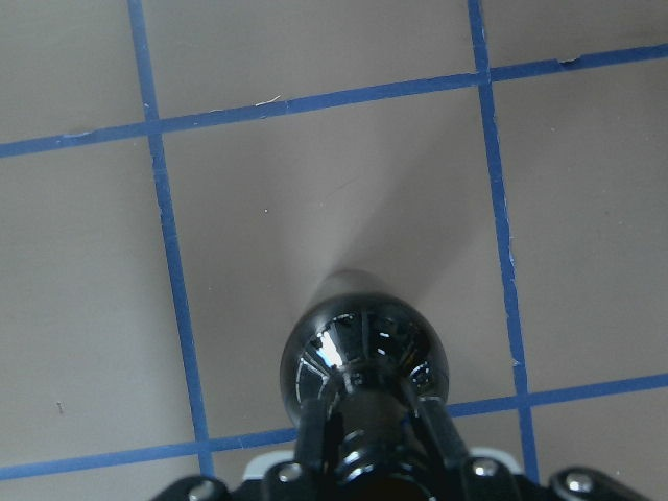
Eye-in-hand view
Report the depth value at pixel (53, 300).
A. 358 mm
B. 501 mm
A
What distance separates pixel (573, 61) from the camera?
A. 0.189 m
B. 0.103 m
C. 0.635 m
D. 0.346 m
D
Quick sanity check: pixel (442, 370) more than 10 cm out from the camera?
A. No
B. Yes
B
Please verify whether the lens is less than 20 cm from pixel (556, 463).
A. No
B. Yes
A
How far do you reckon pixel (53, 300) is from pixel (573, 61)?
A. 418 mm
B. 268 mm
A
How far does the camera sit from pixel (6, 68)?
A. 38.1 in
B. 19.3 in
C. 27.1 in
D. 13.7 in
D
